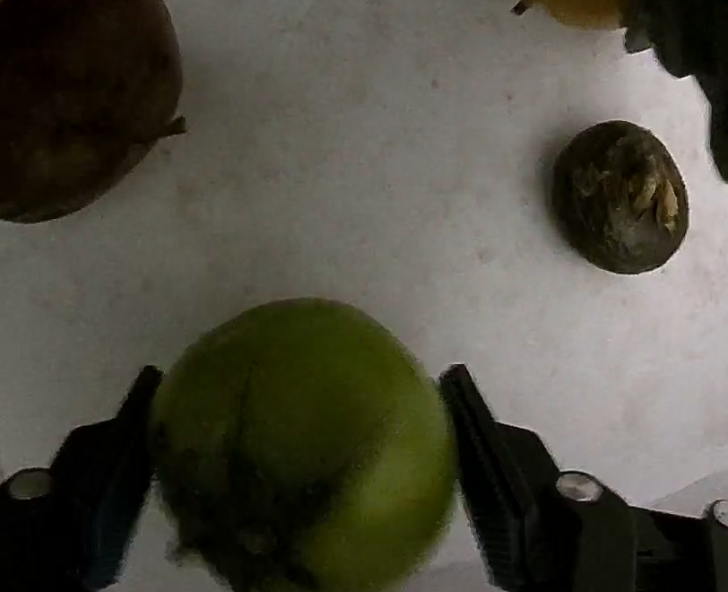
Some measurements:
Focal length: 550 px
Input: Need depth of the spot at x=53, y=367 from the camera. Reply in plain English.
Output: From the lens, the spot at x=53, y=367 is about 0.143 m away.
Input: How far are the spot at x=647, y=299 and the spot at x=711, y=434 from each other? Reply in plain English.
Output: The actual distance between the spot at x=647, y=299 and the spot at x=711, y=434 is close to 0.059 m.
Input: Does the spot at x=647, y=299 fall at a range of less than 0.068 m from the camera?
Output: No.
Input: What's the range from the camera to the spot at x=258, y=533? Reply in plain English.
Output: Relative to the camera, the spot at x=258, y=533 sits at a depth of 0.079 m.
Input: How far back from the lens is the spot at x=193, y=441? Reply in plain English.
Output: From the lens, the spot at x=193, y=441 is about 0.086 m away.
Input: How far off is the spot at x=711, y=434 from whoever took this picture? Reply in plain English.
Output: In this image, the depth of the spot at x=711, y=434 is roughly 0.162 m.
